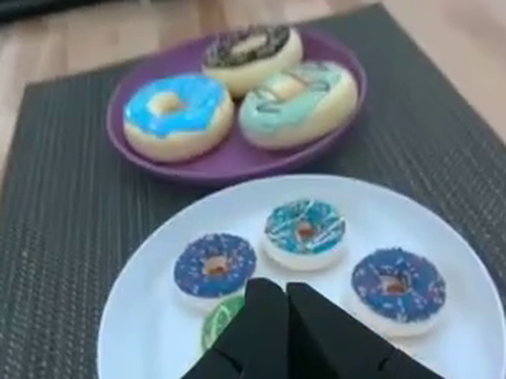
[request] Measure the straight-line distance from the small cream donut at (178, 115) to the purple plate at (237, 168). (Unit: centimeters) A rough figure will do.
[reply] 6 cm.
[request] Give your best guess for how wide the purple-blue donut at (216, 266) is. (Unit: centimeters) A rough figure will do.
[reply] 5 cm.
[request] Does a 4 cm opening suffice to grasp the small cream donut at (178, 115) across its width?
[reply] No.
